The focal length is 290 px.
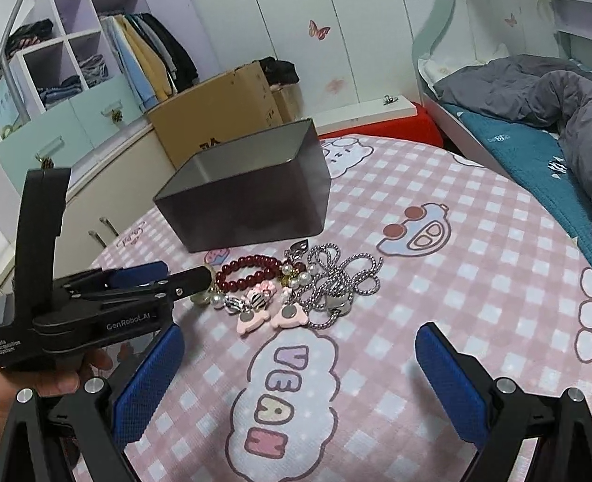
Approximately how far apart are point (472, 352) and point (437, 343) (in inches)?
2.12

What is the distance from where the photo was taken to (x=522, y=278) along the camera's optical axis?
13.7 cm

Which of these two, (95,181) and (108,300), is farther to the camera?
(95,181)

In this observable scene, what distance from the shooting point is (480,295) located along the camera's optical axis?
0.468 feet

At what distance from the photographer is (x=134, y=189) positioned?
94.3cm

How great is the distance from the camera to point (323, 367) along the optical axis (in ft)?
0.479

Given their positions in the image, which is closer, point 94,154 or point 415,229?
point 415,229

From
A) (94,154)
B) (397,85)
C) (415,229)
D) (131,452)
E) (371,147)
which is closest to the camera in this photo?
(131,452)

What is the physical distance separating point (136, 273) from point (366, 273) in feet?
0.636

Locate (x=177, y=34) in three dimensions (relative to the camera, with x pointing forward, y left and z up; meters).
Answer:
(1.244, 0.681, 1.182)

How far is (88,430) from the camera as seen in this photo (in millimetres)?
44

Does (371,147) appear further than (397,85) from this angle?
No

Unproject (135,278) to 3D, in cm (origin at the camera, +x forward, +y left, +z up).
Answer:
(22.7, 14.3, -3.3)

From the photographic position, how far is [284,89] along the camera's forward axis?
1377 mm

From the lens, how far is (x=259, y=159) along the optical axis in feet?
0.960

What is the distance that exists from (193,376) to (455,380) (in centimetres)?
15.6

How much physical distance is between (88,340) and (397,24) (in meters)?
1.787

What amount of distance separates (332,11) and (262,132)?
149.5cm

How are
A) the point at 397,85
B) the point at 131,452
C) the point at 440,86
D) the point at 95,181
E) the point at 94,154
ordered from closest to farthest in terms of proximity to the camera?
1. the point at 131,452
2. the point at 95,181
3. the point at 94,154
4. the point at 440,86
5. the point at 397,85

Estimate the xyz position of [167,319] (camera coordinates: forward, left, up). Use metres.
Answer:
(0.150, 0.074, -0.045)

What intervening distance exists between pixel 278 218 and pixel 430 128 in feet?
4.431

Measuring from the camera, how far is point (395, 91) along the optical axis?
4.814ft

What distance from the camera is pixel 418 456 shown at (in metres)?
0.093
